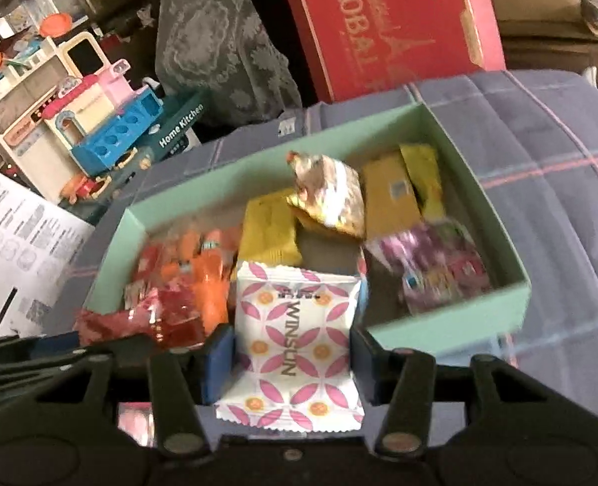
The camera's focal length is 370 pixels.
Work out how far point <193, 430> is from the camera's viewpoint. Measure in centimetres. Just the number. 5.8
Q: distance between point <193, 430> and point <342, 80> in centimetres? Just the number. 63.7
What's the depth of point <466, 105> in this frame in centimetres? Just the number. 41.7
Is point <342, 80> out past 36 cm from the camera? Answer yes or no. Yes.
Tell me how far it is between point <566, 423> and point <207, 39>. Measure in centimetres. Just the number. 115.4
